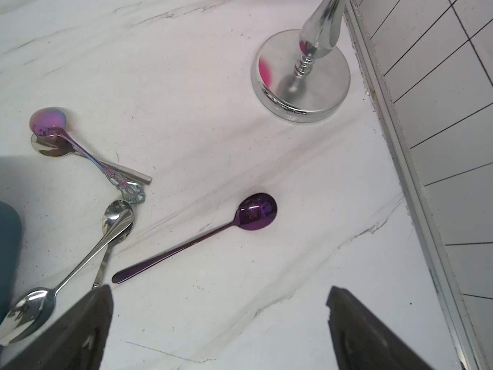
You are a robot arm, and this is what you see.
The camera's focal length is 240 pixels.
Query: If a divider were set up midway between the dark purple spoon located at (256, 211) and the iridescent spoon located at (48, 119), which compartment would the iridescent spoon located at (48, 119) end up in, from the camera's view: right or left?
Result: left
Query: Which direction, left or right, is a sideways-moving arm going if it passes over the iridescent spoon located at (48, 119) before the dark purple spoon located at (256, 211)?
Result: right
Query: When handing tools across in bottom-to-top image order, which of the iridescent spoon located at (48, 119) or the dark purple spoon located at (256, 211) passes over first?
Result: the dark purple spoon
